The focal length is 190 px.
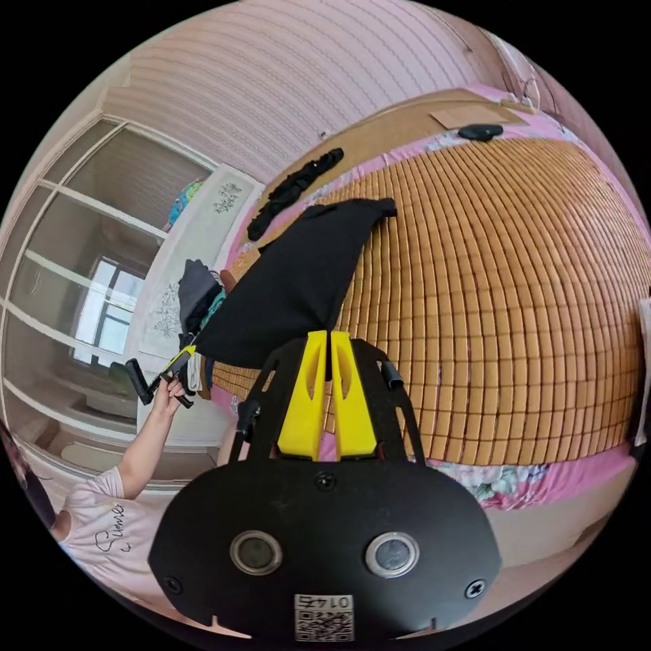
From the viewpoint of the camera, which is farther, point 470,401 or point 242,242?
point 242,242

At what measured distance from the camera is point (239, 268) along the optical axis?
109.0 cm

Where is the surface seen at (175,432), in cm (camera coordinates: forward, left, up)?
(106.0, 115.8, -78.1)

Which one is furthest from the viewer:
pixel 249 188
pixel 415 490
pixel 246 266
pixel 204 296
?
pixel 249 188

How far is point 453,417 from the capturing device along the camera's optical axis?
238 millimetres

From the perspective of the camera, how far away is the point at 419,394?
0.28 metres

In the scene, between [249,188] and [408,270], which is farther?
[249,188]

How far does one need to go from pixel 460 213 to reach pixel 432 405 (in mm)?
410

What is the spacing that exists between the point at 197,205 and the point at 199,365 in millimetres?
1296

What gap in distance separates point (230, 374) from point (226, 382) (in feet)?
0.17

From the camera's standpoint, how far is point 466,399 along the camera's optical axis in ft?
0.77

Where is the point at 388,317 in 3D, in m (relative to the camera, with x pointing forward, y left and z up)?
(0.368, -0.126, 0.028)

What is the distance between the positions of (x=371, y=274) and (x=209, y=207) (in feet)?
5.29

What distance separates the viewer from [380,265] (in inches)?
16.44

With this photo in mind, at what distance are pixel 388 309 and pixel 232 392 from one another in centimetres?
67.1

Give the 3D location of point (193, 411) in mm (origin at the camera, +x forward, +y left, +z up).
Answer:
(1186, 1032, -620)

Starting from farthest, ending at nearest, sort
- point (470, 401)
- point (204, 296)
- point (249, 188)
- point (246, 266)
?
1. point (249, 188)
2. point (246, 266)
3. point (204, 296)
4. point (470, 401)

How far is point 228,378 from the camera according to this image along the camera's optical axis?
0.75 m

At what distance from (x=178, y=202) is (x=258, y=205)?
2.691 ft

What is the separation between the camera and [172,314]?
1.03 metres

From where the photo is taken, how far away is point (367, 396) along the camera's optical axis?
0.245 feet

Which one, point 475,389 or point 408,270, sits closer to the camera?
point 475,389

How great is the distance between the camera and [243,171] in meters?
1.37
